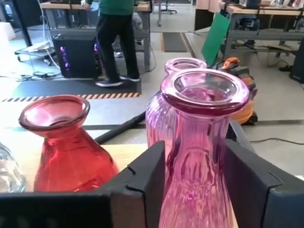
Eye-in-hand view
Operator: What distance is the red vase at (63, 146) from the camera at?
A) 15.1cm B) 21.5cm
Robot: A
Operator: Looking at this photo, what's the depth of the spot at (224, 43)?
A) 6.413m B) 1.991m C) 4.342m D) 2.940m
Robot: D
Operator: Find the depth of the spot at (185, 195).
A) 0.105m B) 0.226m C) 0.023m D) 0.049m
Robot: A
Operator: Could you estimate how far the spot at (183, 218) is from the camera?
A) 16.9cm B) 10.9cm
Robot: B
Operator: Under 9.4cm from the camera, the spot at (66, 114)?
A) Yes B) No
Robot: B
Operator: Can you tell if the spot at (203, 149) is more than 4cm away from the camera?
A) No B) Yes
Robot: B
